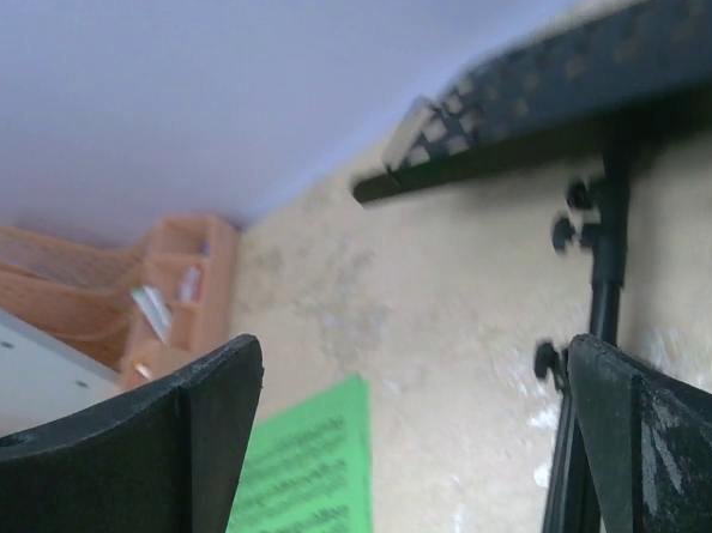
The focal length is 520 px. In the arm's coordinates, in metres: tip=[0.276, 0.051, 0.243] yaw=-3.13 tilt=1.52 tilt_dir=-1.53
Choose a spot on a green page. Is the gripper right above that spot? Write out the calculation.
Green page: pixel (300, 526)
Where the gripper would land: (662, 499)
Offset right in the image ≈ -0.305 m
Offset up in the image ≈ 0.022 m (measured parallel to the ground, though from here the point appears below the landing spot)
Image right, in the arm's axes = (cos(yaw), sin(yaw)) = (cos(-3.13), sin(-3.13)) = (-1.000, -0.012)
Image up, in the arm's axes = (-sin(yaw), cos(yaw)) = (0.012, -1.000)
Move = offset right × image right + offset up × image up = -0.305 × (-1.000, -0.012) + 0.022 × (0.012, -1.000) = (0.305, -0.018) m
Target = tip + move = (0.276, 0.051) + (0.305, -0.018) = (0.581, 0.033) m
Length of the move = √(0.305² + (-0.018)²) = 0.306 m
Lined up (within 0.02 m)? 0.306 ≥ 0.02, so no
